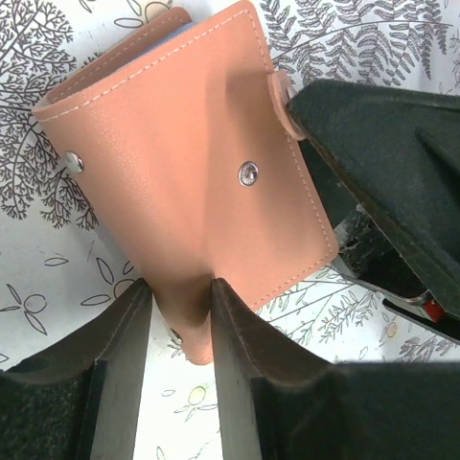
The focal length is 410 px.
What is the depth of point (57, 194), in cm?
13.2
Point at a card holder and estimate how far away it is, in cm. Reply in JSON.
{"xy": [159, 120], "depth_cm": 12.2}
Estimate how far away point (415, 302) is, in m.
0.143
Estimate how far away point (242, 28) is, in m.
0.129
